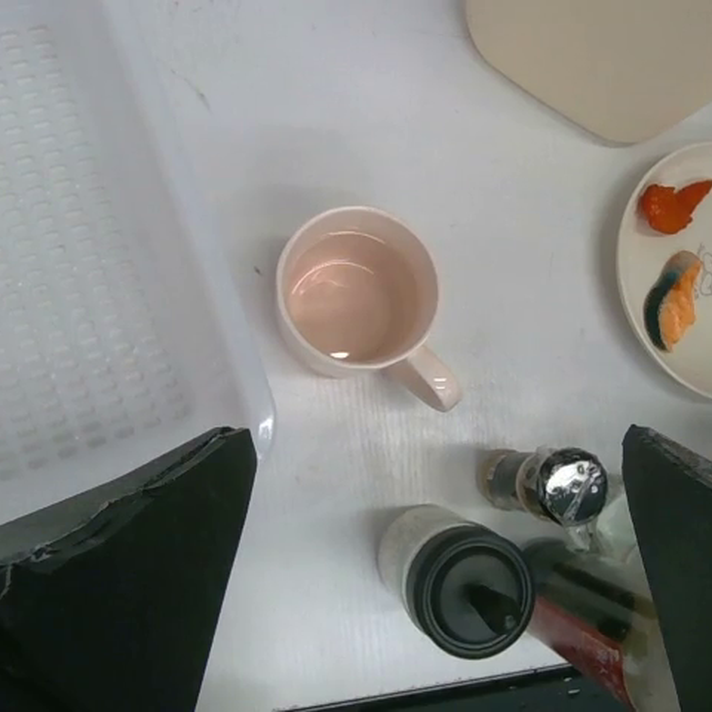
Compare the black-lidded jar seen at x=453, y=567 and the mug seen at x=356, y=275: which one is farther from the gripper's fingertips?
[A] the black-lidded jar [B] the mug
B
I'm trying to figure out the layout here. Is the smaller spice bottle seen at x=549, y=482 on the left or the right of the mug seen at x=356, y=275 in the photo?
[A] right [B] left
A
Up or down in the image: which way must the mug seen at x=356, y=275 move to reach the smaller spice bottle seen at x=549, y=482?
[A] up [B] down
B
